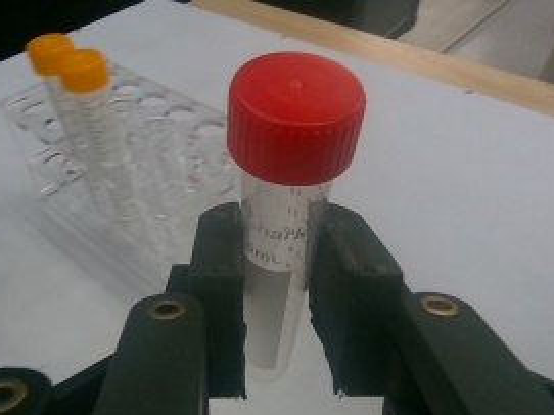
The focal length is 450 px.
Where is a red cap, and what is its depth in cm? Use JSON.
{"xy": [297, 97], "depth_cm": 6.0}
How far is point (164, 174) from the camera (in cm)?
21.6
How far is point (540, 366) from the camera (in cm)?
21.7
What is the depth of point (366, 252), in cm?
8.1
